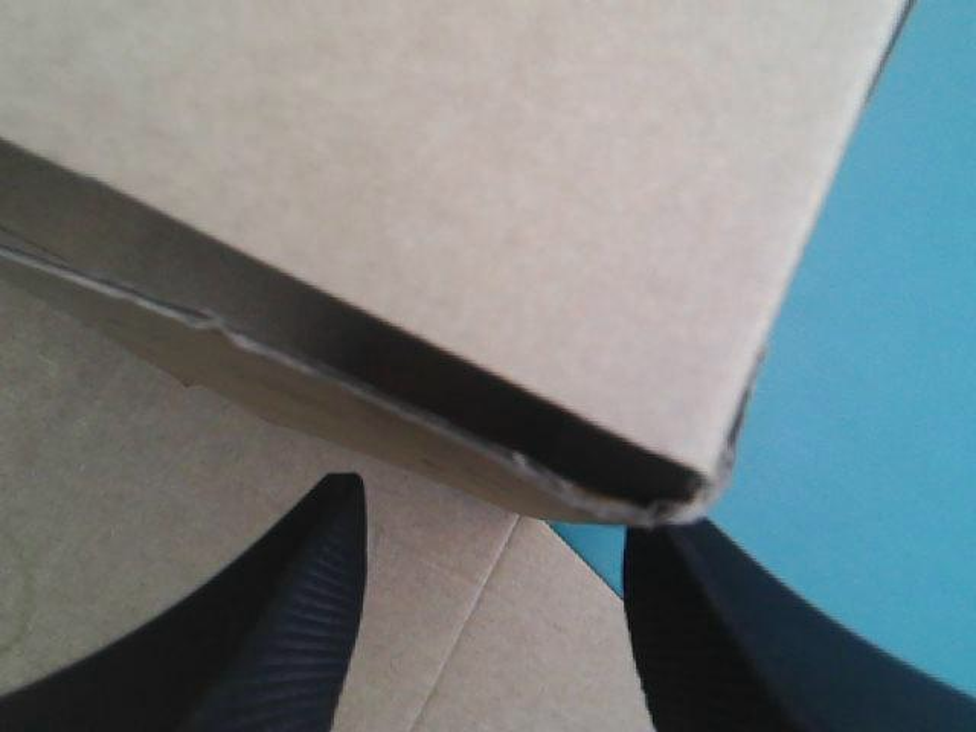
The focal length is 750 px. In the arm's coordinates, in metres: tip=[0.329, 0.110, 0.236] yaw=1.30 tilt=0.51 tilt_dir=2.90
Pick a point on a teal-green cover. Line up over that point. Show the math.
Teal-green cover: at (870, 383)
Going straight down, the gripper lands at: (494, 484)
Gap right in the picture ≈ 0.136 m
Gap up in the picture ≈ 0.038 m
Picture right, in the arm's axes = (cos(yaw), sin(yaw)) = (cos(1.30), sin(1.30)) = (0.267, 0.964)
Picture up, in the arm's axes = (-sin(yaw), cos(yaw)) = (-0.964, 0.267)
Move = gap right × picture right + gap up × picture up = 0.136 × (0.267, 0.964) + 0.038 × (-0.964, 0.267) = (0.000, 0.141) m
New position = tip + move = (0.329, 0.110) + (0.000, 0.141) = (0.329, 0.251) m
Length of the move = √(0.000² + 0.141²) = 0.141 m
Lined up to begin with (within 0.02 m)? 0.141 ≥ 0.02, so no
